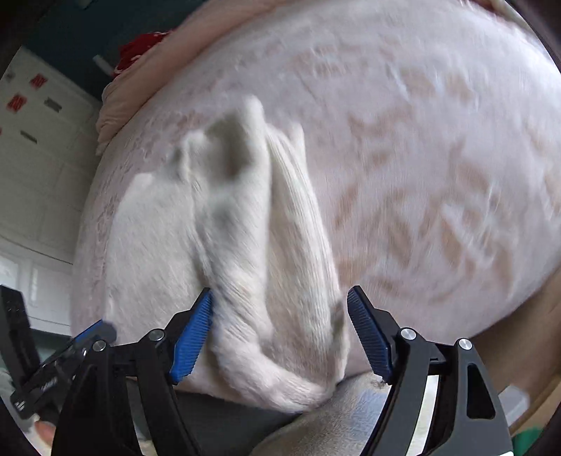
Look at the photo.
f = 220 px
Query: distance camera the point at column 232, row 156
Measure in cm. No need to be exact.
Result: 15 centimetres.
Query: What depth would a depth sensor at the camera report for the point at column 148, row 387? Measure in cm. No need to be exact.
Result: 4 centimetres.
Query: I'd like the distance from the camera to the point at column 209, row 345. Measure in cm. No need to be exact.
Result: 10 centimetres.
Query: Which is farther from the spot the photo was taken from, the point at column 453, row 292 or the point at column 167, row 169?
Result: The point at column 167, row 169.
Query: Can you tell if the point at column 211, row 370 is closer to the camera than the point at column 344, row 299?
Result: Yes.
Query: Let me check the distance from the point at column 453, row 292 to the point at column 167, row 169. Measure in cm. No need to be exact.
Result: 27 centimetres.
